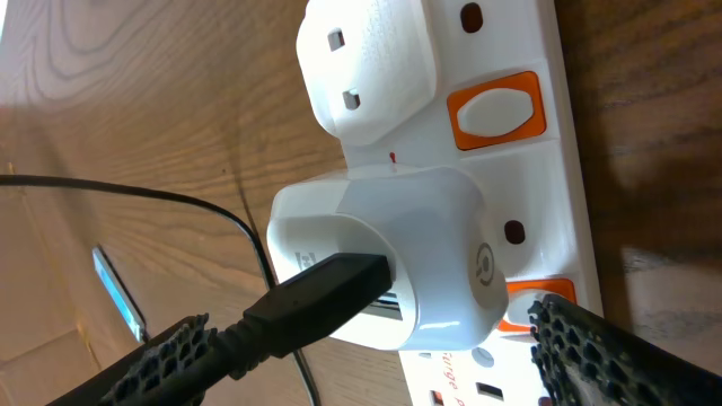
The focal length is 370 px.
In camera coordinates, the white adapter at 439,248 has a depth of 7.7 centimetres.
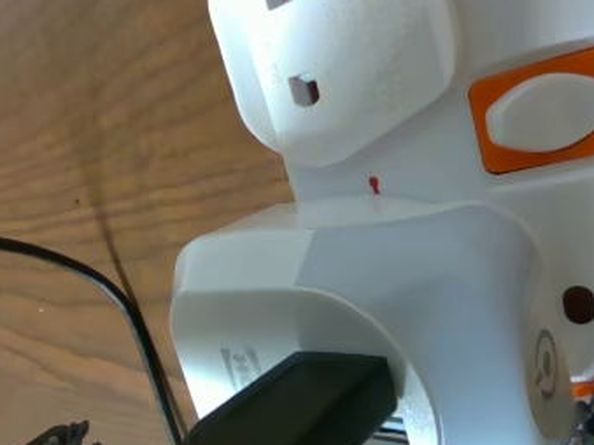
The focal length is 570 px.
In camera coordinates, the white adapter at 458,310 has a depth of 7.2 centimetres.
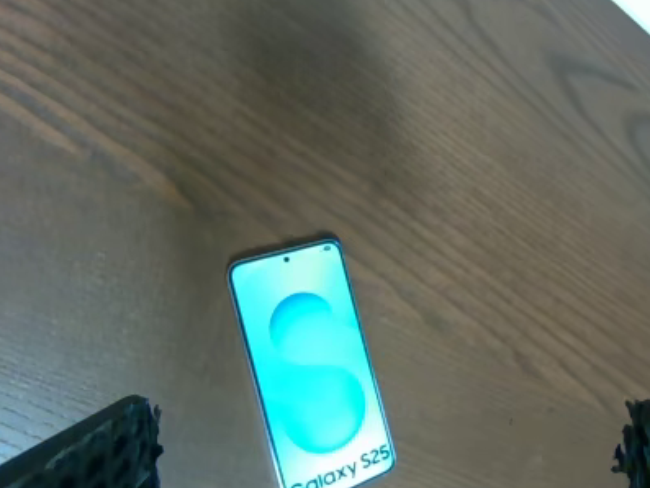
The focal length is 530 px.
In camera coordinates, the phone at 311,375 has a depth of 31.2 centimetres.
